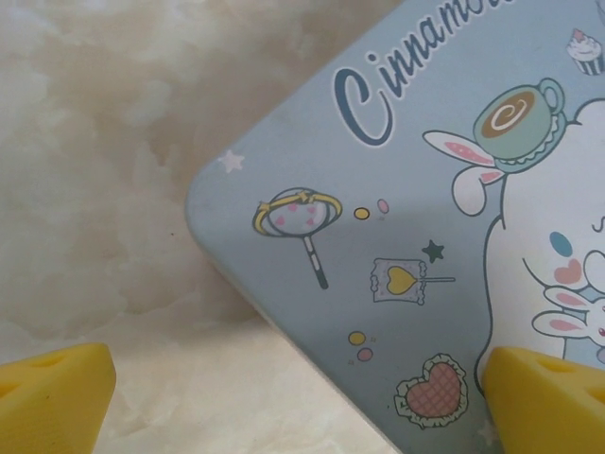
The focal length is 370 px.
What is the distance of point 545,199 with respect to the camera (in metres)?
0.10

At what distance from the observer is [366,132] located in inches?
3.84

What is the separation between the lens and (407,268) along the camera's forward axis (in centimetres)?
9.2

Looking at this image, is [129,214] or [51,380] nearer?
[51,380]

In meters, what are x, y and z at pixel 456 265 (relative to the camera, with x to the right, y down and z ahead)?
(0.041, 0.009, 0.095)

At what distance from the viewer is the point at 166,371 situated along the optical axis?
0.483 ft

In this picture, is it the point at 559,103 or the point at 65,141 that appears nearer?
the point at 559,103

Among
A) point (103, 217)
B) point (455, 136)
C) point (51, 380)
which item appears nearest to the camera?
point (51, 380)

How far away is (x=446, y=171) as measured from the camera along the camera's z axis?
100 millimetres

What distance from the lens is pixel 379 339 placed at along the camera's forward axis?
0.09 meters

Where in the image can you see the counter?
[85, 142]

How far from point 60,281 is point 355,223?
0.12m

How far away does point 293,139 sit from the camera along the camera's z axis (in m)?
0.09

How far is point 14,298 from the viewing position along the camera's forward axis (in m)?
0.14

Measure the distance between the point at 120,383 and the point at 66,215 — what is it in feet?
0.23

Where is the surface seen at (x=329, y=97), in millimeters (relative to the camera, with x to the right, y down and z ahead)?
(9, -34, 97)

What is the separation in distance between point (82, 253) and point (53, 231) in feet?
0.05

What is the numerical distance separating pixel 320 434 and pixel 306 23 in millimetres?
195
